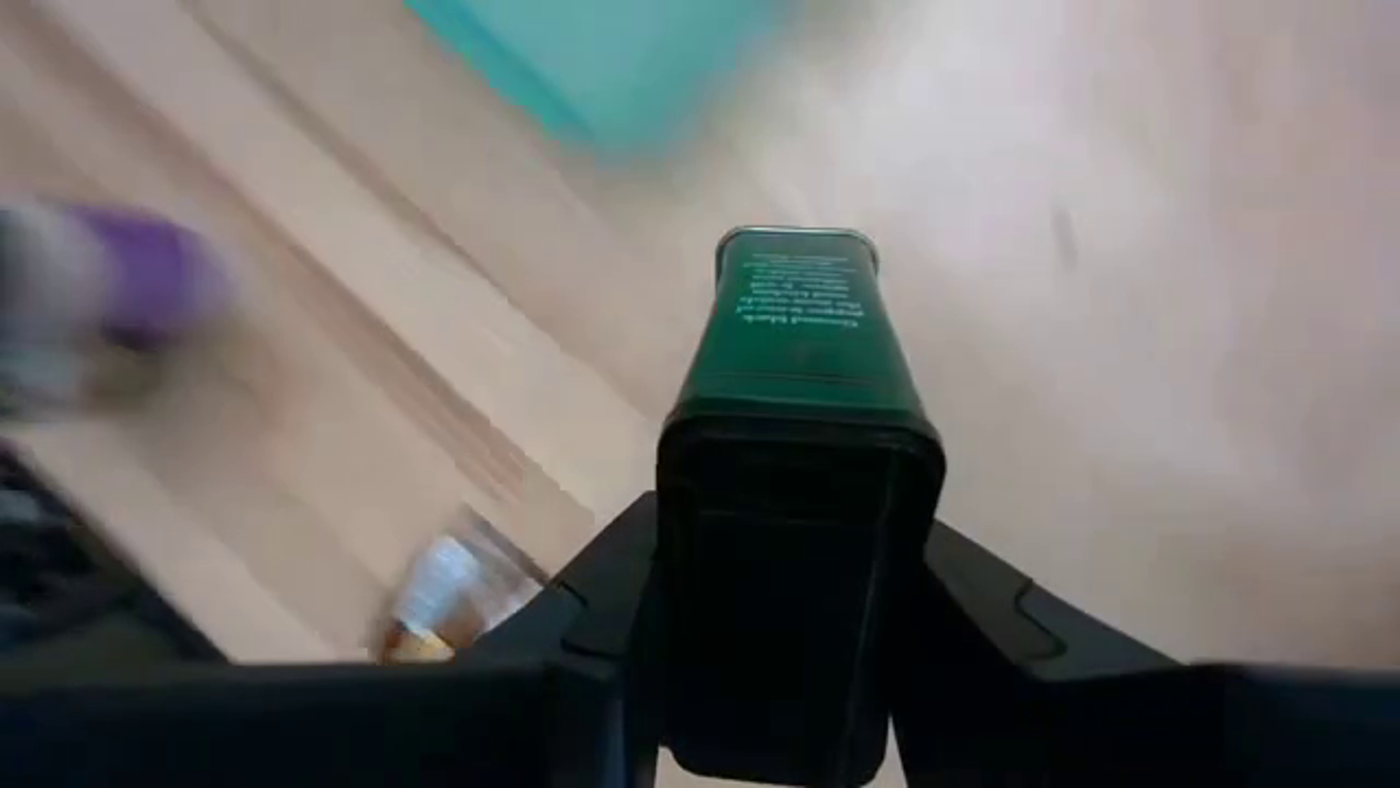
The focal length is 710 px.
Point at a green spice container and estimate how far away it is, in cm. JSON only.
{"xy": [799, 456], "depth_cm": 7.4}
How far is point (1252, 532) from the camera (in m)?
0.246
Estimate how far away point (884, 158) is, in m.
0.254
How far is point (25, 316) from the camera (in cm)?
23.5
